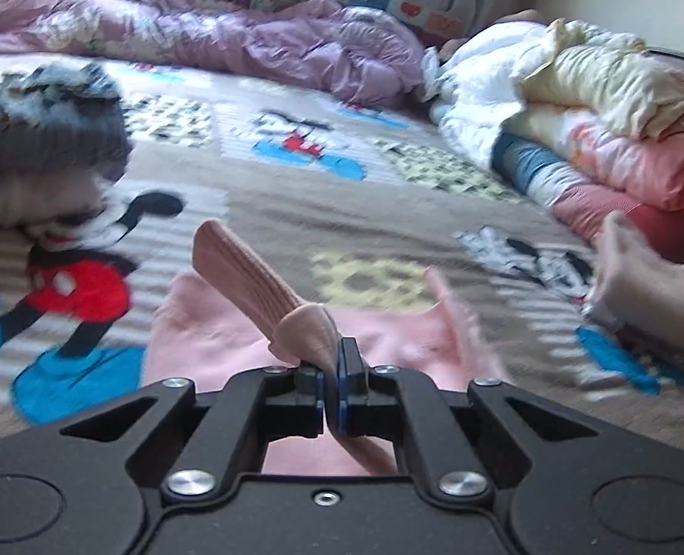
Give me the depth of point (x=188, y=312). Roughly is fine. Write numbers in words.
Thirty centimetres.
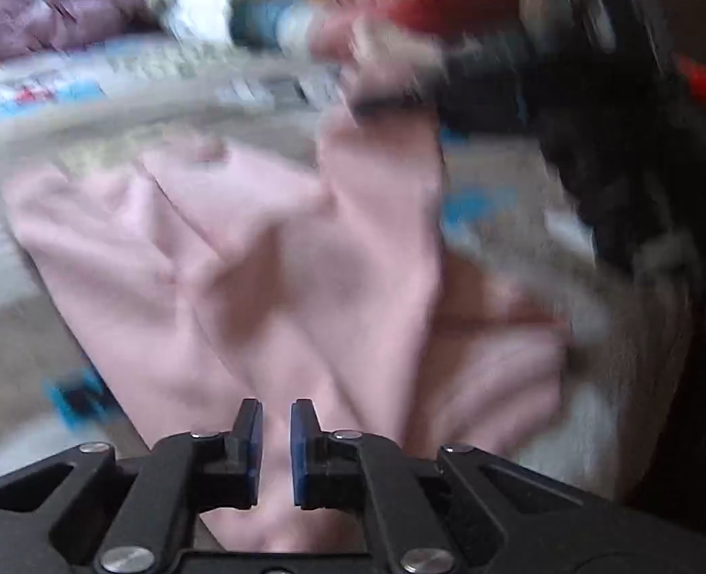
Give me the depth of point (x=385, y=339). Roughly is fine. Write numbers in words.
Twenty-three centimetres.
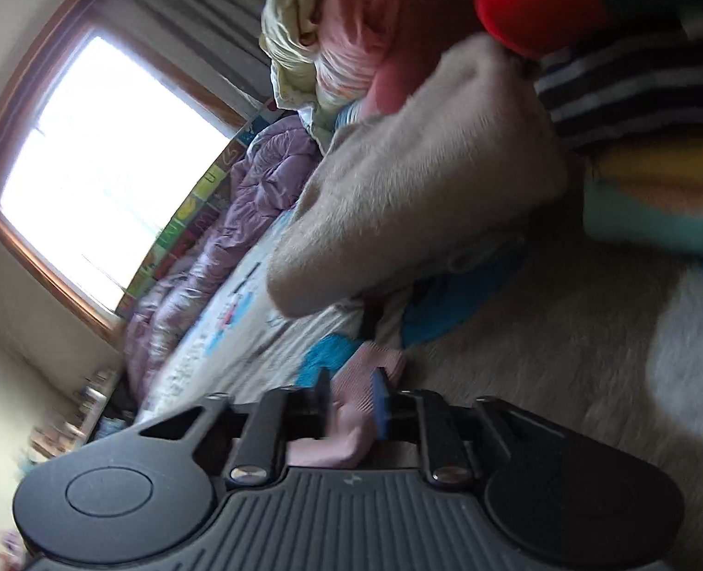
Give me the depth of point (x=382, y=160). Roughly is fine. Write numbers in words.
Eighteen centimetres.
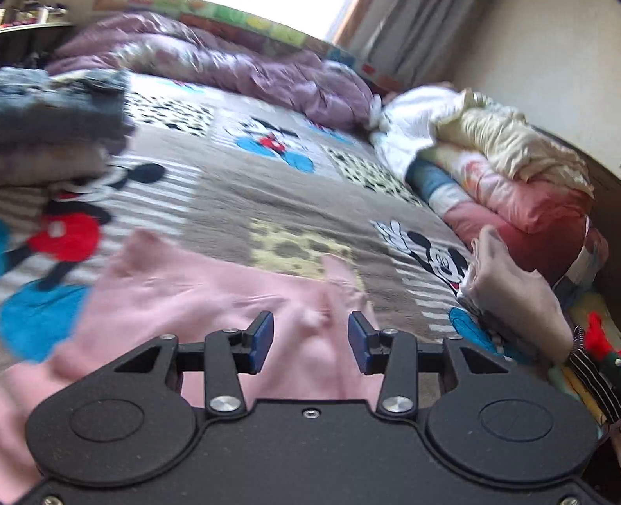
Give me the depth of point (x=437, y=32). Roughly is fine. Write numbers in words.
One hundred thirty centimetres.
